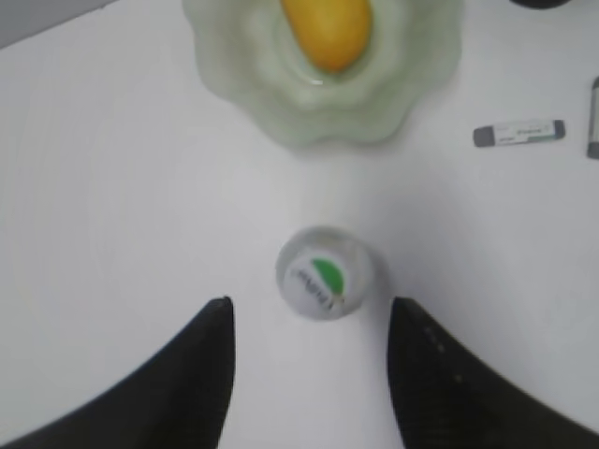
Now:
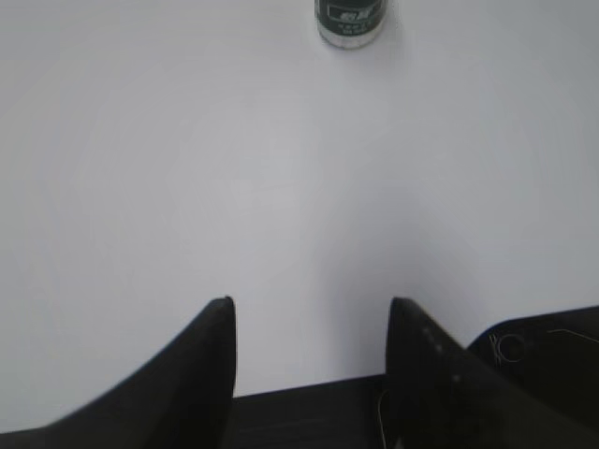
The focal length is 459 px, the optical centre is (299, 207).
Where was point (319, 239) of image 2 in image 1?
out of view
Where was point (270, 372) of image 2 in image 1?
out of view
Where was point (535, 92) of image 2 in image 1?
[541, 333]
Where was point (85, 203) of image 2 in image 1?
out of view
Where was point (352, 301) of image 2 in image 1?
out of view
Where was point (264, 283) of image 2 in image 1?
out of view
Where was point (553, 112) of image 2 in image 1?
[563, 355]
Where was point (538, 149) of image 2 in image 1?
[553, 398]
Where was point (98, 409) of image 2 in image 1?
on the gripper
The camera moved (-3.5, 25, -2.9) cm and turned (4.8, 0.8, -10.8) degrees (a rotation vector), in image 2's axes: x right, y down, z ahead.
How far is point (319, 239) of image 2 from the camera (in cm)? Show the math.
In image 1: out of view, so can't triangulate
Estimated depth ≈ 36.6 cm
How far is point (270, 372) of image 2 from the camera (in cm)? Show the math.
In image 1: out of view, so can't triangulate
Estimated depth ≈ 35.1 cm
